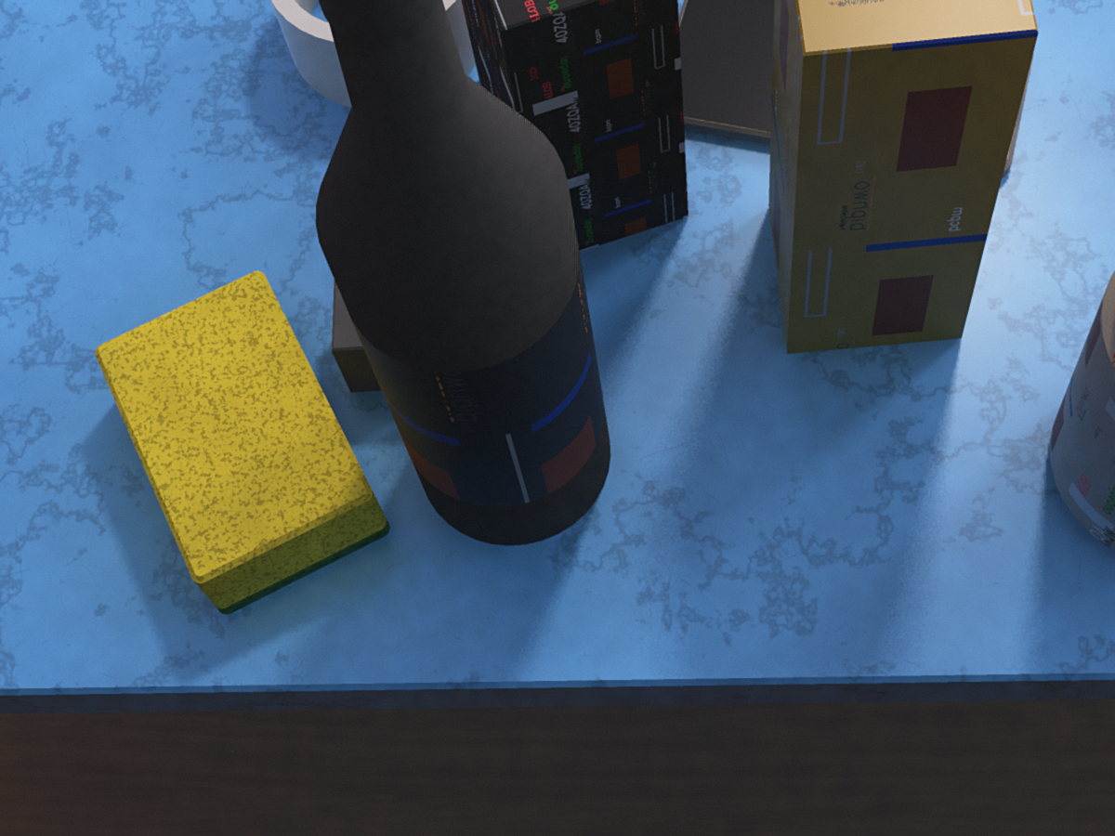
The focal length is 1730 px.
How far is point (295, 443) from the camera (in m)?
0.650
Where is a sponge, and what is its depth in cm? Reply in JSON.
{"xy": [240, 443], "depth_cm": 65.2}
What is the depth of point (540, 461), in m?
0.603
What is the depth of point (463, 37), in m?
0.741
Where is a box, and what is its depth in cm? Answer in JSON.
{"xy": [888, 161], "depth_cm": 56.7}
